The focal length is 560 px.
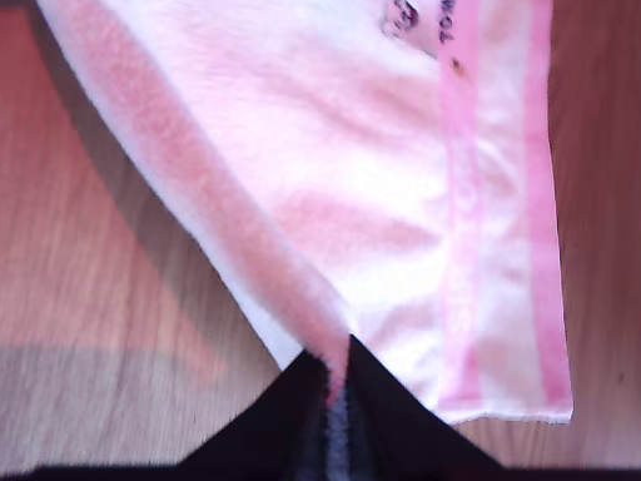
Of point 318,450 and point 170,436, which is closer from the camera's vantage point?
point 318,450

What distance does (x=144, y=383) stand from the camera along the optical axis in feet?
0.616

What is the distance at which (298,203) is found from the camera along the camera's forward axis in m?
0.203

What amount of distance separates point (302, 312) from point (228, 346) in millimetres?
86

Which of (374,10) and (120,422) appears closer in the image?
(120,422)

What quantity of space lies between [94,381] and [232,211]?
86mm

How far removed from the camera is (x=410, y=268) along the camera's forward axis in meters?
0.226

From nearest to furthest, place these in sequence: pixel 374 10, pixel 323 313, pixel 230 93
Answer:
1. pixel 323 313
2. pixel 230 93
3. pixel 374 10

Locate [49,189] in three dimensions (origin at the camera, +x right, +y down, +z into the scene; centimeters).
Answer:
(-8.2, -1.5, 17.2)

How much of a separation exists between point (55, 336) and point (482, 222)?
17.4cm

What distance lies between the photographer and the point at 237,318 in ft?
0.669

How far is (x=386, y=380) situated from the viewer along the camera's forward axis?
10.5 centimetres

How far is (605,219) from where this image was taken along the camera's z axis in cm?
31.3

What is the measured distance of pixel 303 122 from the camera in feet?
0.665

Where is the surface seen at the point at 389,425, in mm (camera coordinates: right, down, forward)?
(11, 29, 89)

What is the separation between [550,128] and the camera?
289mm

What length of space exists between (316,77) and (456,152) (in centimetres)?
7.1
